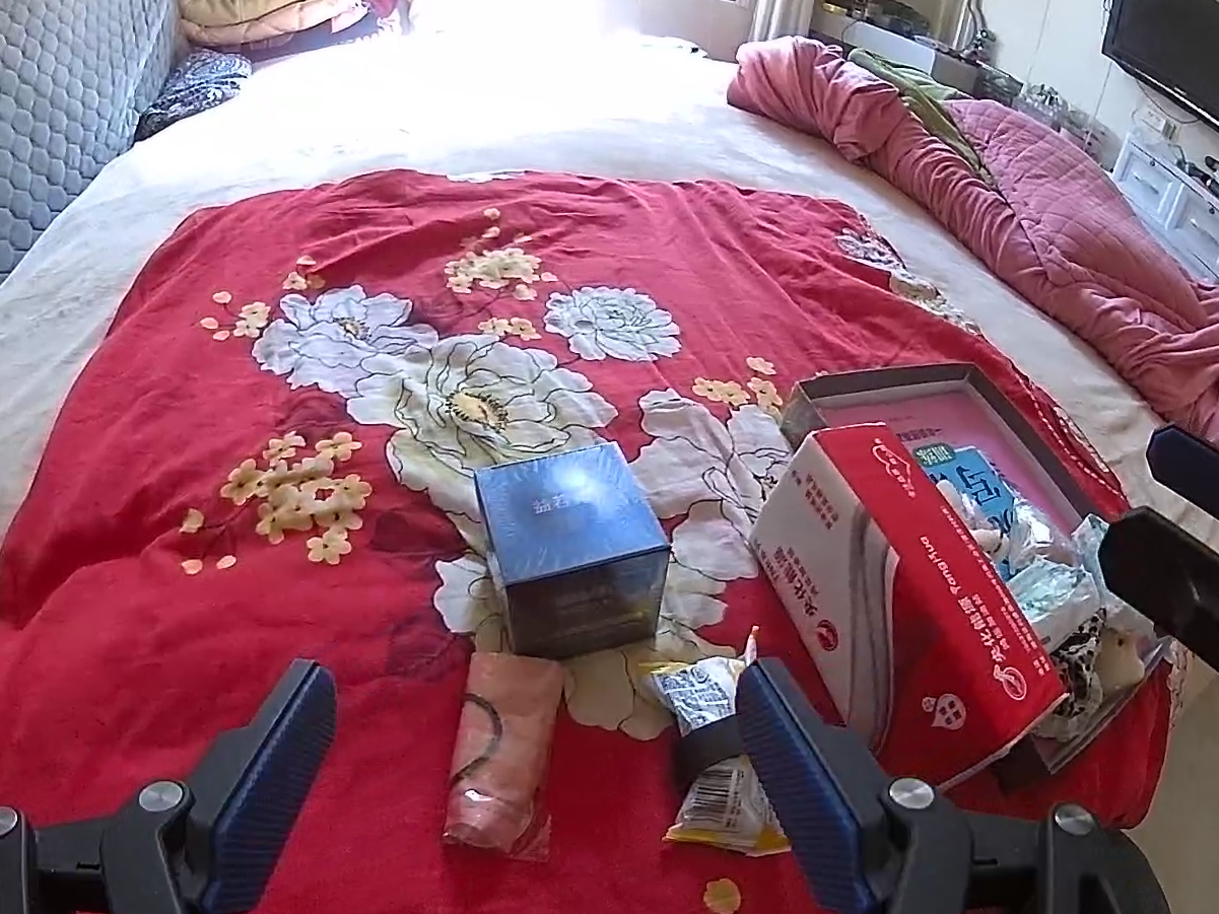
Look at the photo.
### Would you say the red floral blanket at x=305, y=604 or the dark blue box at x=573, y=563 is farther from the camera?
The red floral blanket.

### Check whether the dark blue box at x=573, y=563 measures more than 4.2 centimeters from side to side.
Yes.

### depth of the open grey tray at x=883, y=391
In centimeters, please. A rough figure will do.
~43 centimeters.

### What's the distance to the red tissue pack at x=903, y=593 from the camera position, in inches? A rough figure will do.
~9 inches.

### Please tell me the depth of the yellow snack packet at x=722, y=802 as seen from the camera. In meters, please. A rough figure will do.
~0.23 meters.

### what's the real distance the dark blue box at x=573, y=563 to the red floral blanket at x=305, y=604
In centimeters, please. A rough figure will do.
~14 centimeters.

